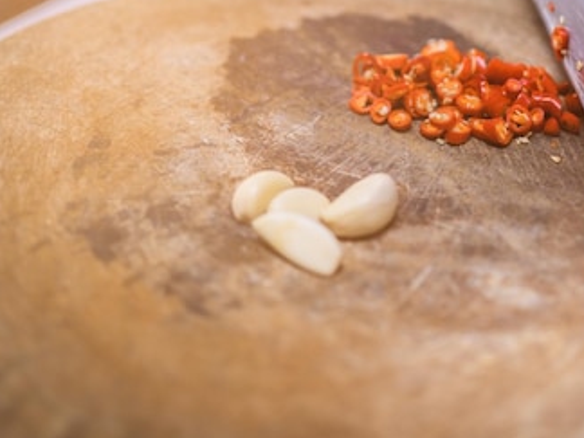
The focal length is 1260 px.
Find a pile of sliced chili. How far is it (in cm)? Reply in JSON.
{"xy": [462, 94], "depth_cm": 49.5}
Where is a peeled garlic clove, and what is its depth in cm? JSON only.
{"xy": [300, 240], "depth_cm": 40.9}
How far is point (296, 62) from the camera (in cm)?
52.2
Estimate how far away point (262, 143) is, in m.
0.470
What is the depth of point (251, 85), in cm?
50.3
